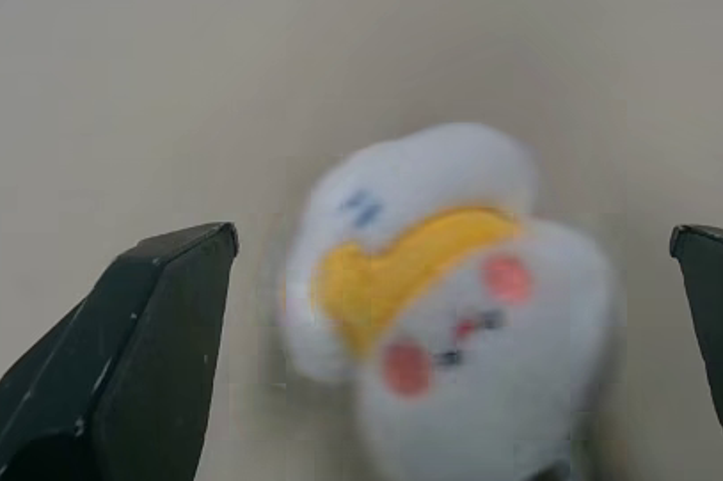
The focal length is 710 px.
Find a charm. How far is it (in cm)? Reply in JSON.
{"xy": [444, 318], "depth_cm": 10.8}
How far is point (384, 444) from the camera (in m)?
0.111
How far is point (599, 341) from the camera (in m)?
0.112
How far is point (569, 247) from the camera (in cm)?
11.6
